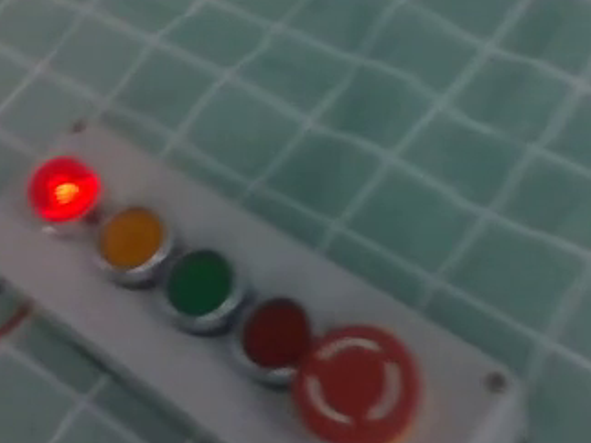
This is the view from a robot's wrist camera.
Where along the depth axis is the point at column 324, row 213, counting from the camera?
Approximately 34.7 cm
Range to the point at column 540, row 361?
Approximately 30.8 cm
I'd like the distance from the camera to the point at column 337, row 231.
Approximately 34.3 cm
